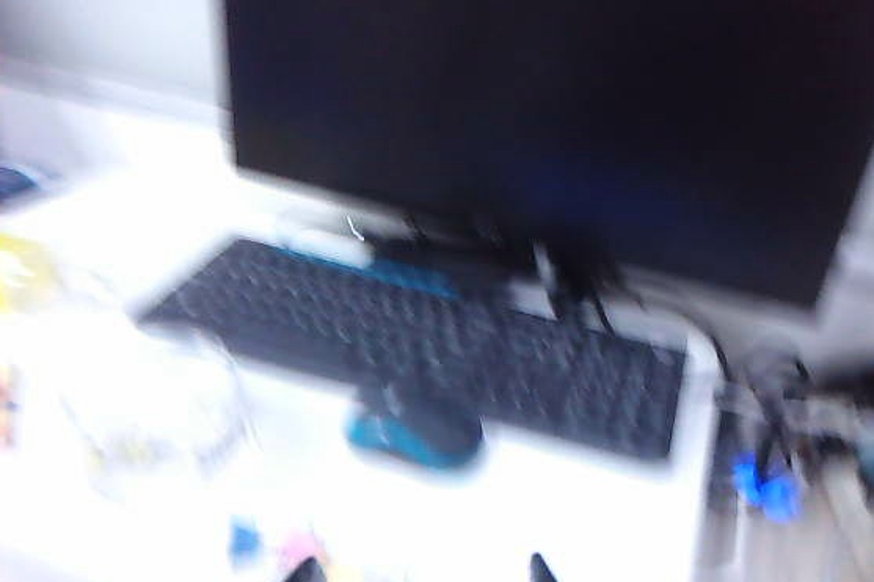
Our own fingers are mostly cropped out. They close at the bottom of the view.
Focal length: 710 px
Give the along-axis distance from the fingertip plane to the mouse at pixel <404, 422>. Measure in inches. Roughly 11.5 inches.
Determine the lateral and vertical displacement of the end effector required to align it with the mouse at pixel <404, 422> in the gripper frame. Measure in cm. You'd move 6.0 centimetres to the left and 24.3 centimetres down.
